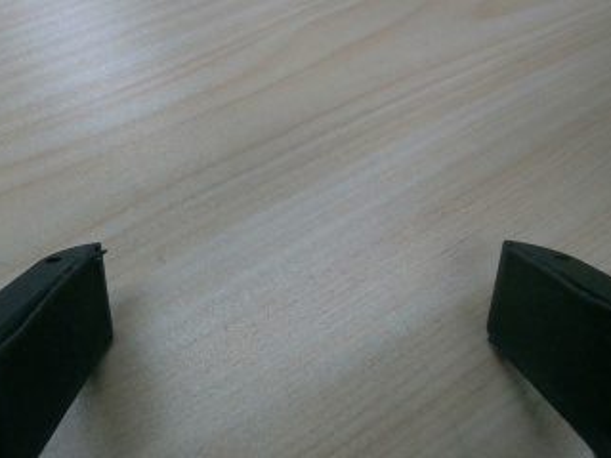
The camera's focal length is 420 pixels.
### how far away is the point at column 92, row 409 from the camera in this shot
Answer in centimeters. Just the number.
8.8

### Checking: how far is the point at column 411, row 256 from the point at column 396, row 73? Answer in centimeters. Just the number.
6.9

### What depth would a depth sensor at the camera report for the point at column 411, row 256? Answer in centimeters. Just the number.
11.3

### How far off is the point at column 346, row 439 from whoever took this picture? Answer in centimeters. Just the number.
9.1

